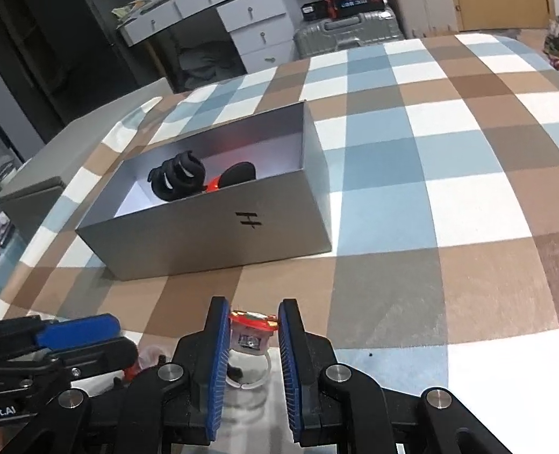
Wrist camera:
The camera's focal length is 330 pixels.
The grey cabinet at <32, 183> sits 491 mm from the camera.
In camera coordinates, the checked cloth at <489, 193> has a depth of 193 mm.
In terms of distance to the camera, between the white dresser at <241, 11> and the surface at <346, 277> the larger belongs to the white dresser at <241, 11>.
Measured from the camera, the closer of the surface at <9, 316> and the surface at <463, 309> is the surface at <463, 309>.
The estimated depth of the open grey box at <204, 237> from the camera is 208 mm.
From where the picture was taken, the surface at <328, 113> is about 349 mm away.
In this image, the depth of the surface at <128, 175> is roughly 287 mm.
The camera sees the surface at <182, 163> at a depth of 249 mm.
